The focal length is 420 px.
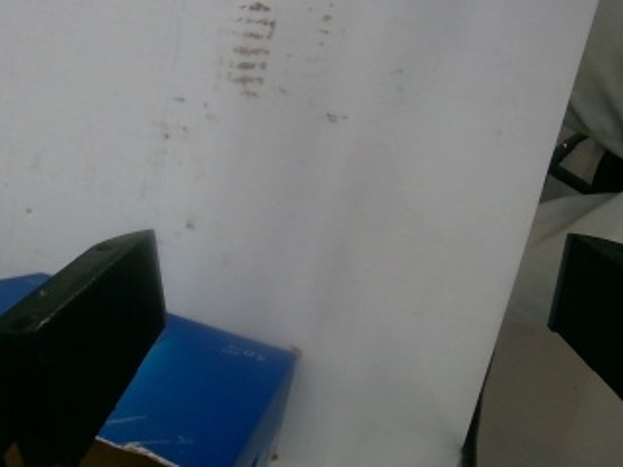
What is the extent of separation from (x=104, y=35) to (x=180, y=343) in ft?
0.855

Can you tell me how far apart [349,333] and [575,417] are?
713 millimetres

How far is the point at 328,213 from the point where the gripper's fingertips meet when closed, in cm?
21.8

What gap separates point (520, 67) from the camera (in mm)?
299

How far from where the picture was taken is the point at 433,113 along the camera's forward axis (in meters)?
0.311

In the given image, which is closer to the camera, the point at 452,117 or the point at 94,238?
the point at 452,117

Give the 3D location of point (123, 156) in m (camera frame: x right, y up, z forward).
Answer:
(-0.158, 0.065, 0.356)

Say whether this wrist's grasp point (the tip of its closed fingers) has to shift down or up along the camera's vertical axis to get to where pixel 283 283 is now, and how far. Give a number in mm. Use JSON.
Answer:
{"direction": "down", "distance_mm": 32}

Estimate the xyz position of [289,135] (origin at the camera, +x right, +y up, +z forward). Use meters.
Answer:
(-0.017, 0.077, 0.330)

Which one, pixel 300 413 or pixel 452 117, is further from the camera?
pixel 300 413

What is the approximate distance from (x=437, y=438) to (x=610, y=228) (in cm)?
27.4

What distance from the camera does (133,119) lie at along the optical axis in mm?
352

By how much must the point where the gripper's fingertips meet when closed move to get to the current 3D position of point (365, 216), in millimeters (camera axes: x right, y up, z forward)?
(31, 20, 212)

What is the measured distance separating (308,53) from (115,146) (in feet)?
0.586

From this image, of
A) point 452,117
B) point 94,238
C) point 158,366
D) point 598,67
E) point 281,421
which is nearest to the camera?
point 158,366

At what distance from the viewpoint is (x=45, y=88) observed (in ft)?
1.195

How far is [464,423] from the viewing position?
1.070 feet

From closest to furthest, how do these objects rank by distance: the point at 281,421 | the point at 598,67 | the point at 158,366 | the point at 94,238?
the point at 158,366
the point at 281,421
the point at 94,238
the point at 598,67

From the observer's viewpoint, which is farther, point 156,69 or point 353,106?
point 156,69

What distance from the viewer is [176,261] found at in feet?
1.164

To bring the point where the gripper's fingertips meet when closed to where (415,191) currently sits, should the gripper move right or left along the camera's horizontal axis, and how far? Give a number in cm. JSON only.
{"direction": "right", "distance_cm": 6.8}

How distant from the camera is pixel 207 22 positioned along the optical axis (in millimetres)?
335

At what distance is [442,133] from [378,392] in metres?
0.206

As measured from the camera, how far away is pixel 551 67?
0.971 ft

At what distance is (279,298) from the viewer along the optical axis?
34.2cm

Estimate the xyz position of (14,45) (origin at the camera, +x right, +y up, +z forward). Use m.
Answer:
(-0.258, 0.163, 0.366)

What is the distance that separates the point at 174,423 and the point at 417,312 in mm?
188
